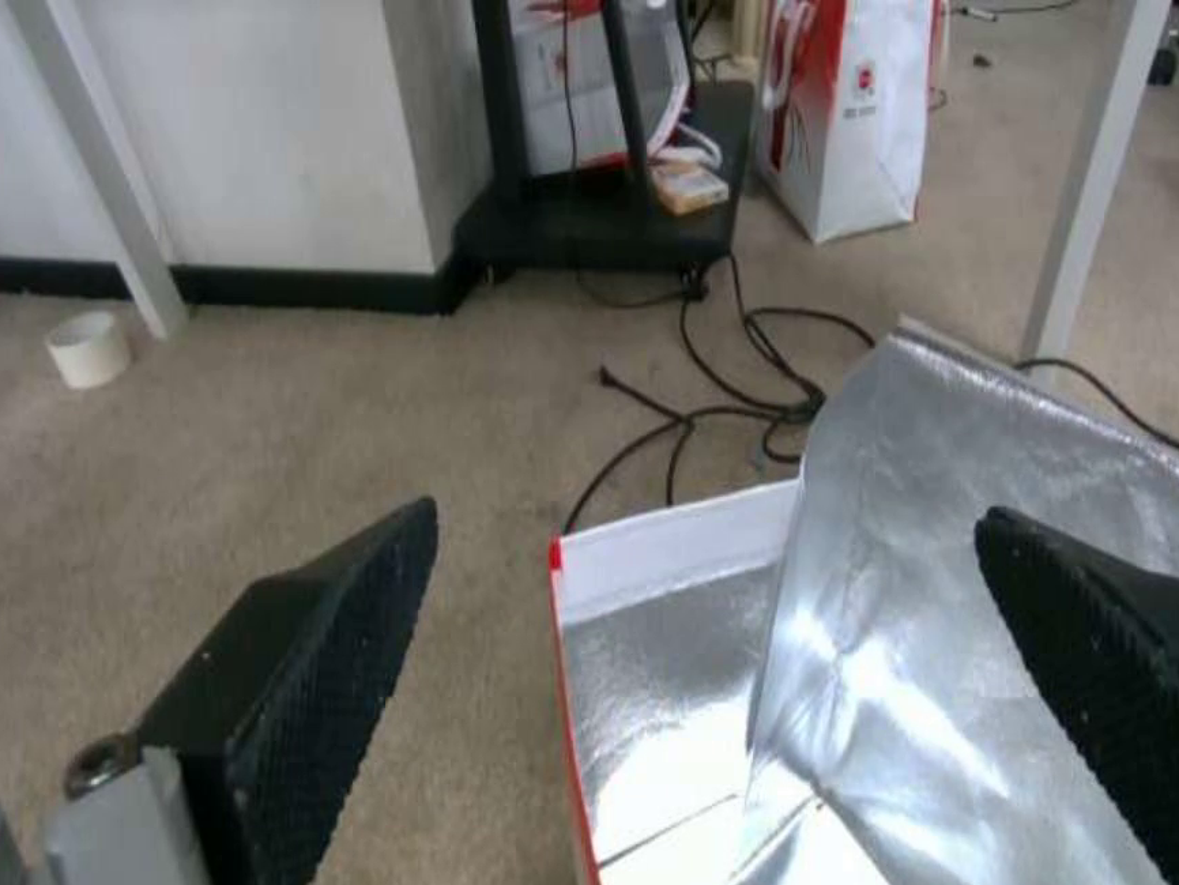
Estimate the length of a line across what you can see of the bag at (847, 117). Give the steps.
Actual size ≈ 27.0 cm
Edges: (761, 109), (926, 125)
Size in pixels = √((926 − 761)² + (125 − 109)²) = 166 px
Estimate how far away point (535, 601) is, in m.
0.621
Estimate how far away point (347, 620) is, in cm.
8.8
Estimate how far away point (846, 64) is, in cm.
95.0
